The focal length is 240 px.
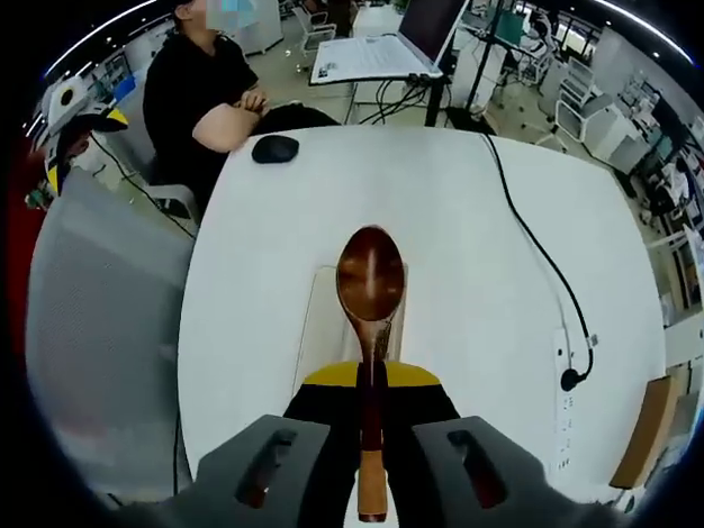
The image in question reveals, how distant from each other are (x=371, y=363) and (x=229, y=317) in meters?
0.256

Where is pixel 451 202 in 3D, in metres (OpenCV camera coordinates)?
(0.159, -0.098, 0.350)

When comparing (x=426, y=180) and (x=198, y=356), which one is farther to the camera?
(x=426, y=180)

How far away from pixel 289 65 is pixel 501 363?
3725 millimetres

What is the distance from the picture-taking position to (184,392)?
247mm

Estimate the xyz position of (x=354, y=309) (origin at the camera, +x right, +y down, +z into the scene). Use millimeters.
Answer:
(1, 25, 128)

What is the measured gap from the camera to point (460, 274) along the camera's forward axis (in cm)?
30.2

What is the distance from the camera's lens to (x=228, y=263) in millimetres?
325

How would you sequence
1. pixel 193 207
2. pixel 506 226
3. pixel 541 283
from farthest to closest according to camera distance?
pixel 193 207
pixel 506 226
pixel 541 283

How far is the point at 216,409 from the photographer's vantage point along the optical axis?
0.241 m

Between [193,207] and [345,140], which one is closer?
[345,140]

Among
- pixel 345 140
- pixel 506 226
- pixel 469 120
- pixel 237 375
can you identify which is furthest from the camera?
pixel 469 120

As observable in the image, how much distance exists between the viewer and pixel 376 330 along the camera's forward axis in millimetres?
123

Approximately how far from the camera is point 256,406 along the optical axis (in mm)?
245

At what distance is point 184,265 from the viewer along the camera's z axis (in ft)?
1.103

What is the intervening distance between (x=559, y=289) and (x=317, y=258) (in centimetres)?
39.1

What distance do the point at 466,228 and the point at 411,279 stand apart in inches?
4.88

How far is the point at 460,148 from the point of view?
40.4cm

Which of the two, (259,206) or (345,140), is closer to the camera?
(259,206)

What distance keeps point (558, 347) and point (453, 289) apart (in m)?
0.209

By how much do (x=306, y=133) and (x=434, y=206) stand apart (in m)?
0.304

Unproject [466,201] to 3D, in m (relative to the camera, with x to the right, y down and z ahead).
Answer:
(0.187, -0.102, 0.350)

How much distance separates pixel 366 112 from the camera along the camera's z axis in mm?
1683
